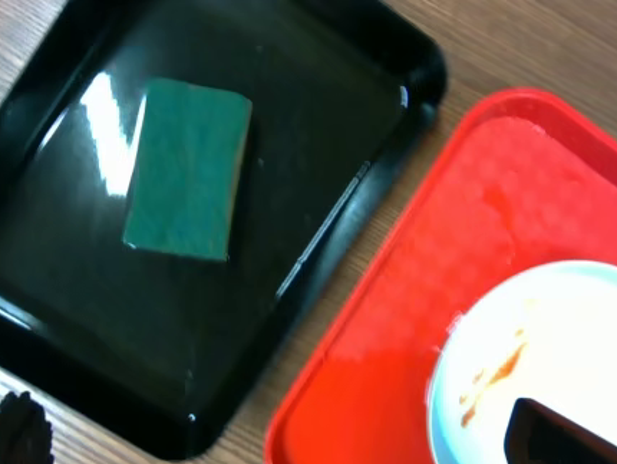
If you covered the half of the photo that doesn't show the part of the tray at (141, 332), which half would stay visible, right or left?
=> Left.
Is the pixel column number of the green sponge higher than that of the image's centre column?
=> No.
I want to add a text label beside the green sponge on its side facing the gripper. Should it go to the right or left of the green sponge?
=> Right.
If the camera rolled a full turn around its lens axis, which side of the image would the tray at (141, 332) be on, left or right?
=> Left.
